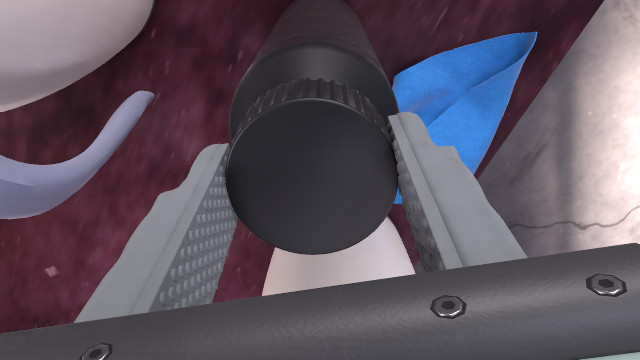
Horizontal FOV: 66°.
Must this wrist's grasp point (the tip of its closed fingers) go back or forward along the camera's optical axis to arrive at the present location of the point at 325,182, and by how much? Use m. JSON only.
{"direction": "back", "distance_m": 0.020}

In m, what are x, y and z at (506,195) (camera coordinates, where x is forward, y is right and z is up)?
(1.262, 0.473, -0.039)

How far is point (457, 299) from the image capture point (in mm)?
68

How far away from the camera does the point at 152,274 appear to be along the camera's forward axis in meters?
0.11

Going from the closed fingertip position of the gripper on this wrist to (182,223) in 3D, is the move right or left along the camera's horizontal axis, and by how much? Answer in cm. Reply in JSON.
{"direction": "left", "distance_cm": 3.3}

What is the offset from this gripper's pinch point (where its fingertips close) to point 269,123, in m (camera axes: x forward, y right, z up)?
(-0.028, -0.013, 0.010)

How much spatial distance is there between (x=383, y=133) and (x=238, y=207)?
55 mm

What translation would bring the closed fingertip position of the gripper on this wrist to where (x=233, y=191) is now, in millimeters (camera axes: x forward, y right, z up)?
(-18, -27, -12)

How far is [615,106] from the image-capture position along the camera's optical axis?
3.808 feet

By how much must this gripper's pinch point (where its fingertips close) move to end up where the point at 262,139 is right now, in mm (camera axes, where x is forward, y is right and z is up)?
(-26, -16, 5)

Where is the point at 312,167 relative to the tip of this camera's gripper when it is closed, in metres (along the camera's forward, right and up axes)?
(-0.022, 0.000, -0.004)

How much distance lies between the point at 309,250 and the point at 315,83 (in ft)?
0.19

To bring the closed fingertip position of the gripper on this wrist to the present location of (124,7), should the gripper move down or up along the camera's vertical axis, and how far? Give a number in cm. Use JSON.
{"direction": "up", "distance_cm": 10.5}

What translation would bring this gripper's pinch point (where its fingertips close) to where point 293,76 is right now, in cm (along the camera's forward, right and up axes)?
(0.4, -0.8, 3.1)

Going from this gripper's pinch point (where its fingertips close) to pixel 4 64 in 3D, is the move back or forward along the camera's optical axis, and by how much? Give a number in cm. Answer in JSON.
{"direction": "forward", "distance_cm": 4.4}

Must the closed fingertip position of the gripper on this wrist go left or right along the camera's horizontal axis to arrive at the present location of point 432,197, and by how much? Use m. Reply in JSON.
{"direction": "right", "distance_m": 0.029}

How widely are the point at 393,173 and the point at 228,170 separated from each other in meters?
0.05

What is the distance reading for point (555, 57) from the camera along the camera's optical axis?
1.389 ft

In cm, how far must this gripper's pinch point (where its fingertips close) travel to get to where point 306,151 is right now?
2.4

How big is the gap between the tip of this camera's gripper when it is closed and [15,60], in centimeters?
15.6
